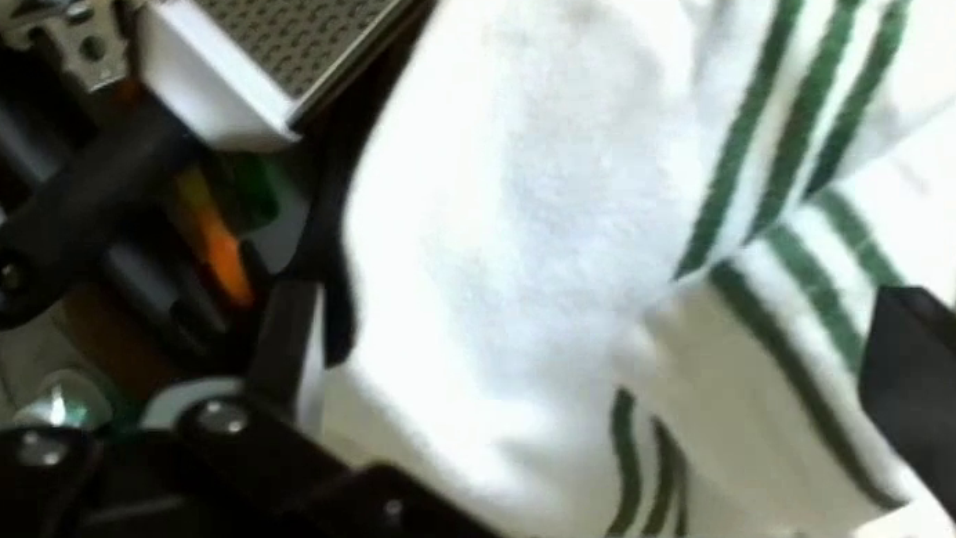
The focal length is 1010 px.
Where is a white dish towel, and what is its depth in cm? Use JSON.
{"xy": [713, 133], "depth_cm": 22.1}
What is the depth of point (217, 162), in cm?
36.2
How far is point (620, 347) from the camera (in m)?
0.230
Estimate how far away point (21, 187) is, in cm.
34.5
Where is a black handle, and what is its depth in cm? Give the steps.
Pixel: (43, 248)
Endpoints: (44, 186), (104, 245)
Size in the image = sqrt((104 - 44)^2 + (245 - 186)^2) = 84 px
Physical size: about 2.7 cm
Distance = focal length * physical size / size in the image = 1010 * 2.7 / 84 = 32.5 cm
